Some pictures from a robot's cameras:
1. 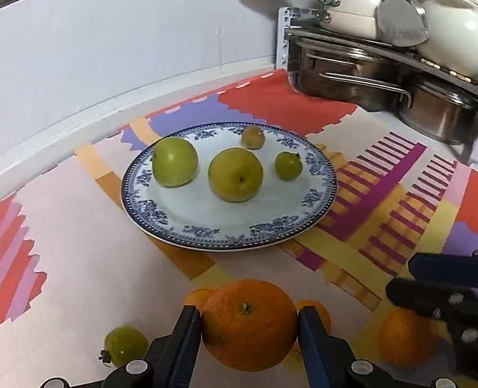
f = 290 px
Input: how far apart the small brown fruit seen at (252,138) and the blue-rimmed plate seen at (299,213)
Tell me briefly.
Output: About 5 inches, straight-line.
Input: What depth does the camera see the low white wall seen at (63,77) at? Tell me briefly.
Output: Depth: 12 inches.
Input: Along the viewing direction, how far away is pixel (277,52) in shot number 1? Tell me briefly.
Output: The camera is 20 inches from pixel (277,52) in shot number 1.
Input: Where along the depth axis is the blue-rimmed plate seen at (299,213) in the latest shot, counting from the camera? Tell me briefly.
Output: It's roughly 10 inches from the lens.
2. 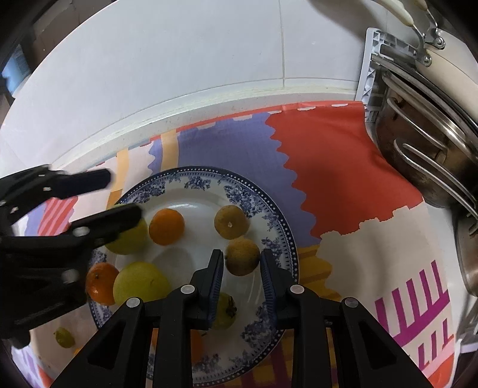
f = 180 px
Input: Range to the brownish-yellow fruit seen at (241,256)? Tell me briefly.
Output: About 5 inches from the camera.
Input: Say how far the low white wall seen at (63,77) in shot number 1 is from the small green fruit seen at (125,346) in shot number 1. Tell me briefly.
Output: Roughly 13 inches.
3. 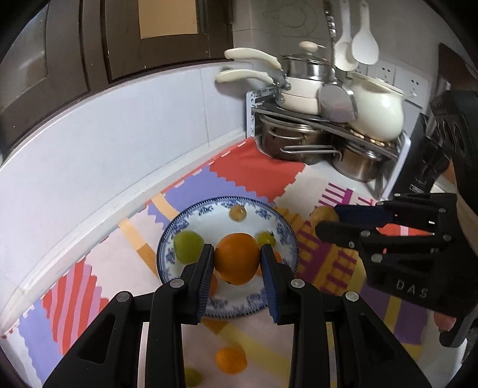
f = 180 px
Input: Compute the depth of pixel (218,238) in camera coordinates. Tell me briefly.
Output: It's about 12 inches away.
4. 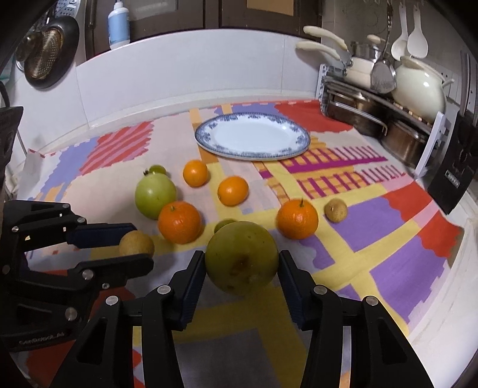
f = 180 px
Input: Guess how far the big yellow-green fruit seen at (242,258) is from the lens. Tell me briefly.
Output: Looks like 4 inches.
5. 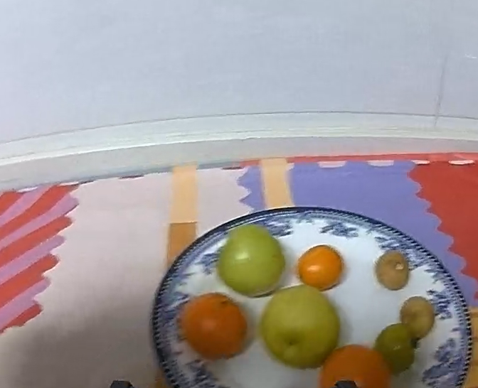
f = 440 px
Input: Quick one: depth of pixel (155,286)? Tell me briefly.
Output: That's 13 inches.
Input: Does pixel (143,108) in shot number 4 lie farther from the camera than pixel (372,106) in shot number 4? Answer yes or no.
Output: yes
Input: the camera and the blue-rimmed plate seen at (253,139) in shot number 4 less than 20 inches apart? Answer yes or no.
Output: yes
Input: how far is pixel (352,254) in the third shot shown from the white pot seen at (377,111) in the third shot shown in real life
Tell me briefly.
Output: ~11 inches
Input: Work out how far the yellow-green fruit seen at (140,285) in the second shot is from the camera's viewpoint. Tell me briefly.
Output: The yellow-green fruit seen at (140,285) in the second shot sits about 4 inches away.
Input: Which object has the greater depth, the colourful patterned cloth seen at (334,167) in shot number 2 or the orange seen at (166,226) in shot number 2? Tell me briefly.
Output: The colourful patterned cloth is deeper.
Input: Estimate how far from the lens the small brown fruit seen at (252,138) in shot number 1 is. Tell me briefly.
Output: The camera is 13 inches from the small brown fruit seen at (252,138) in shot number 1.
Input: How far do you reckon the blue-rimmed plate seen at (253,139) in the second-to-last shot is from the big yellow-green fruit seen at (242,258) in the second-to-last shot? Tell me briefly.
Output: They're about 11 inches apart.
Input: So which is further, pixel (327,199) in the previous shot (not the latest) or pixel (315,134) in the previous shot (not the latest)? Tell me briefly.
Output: Looks like pixel (315,134) in the previous shot (not the latest).
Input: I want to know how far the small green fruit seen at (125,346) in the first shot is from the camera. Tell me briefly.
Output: It's 6 inches away.
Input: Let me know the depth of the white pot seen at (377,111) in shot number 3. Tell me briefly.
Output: 9 inches from the camera.
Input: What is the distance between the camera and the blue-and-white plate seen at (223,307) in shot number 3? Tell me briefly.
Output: The camera is 8 inches from the blue-and-white plate seen at (223,307) in shot number 3.
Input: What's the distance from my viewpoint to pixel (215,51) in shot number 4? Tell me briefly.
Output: Estimated at 14 inches.
